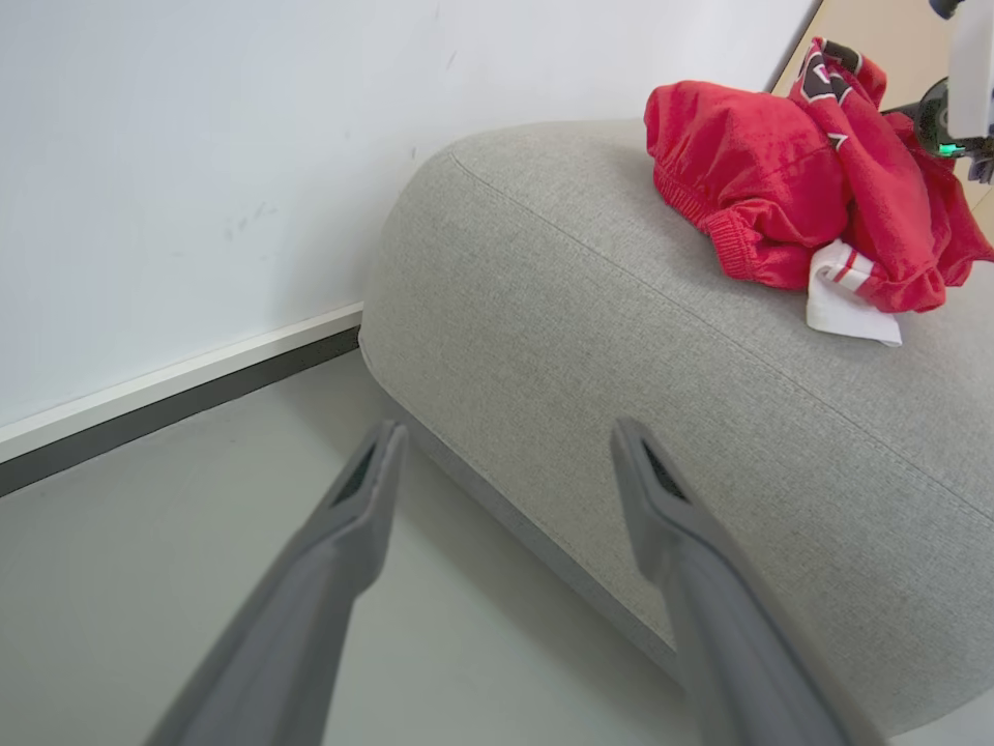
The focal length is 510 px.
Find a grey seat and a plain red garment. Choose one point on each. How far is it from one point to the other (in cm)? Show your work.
Grey seat: at (874, 457), depth ≈ 28.1 cm
Plain red garment: at (796, 172), depth ≈ 30.2 cm
Offset in the image plane ≈ 17.3 cm
Depth offset = 30.2 - 28.1 = 2.1 cm
Straight-line distance = sqrt(offset in the image plane^2 + depth offset^2) = sqrt(17.3^2 + 2.1^2) = 17.4 cm
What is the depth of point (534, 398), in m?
0.374
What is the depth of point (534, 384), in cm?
37.0
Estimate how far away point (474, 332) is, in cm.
38.8
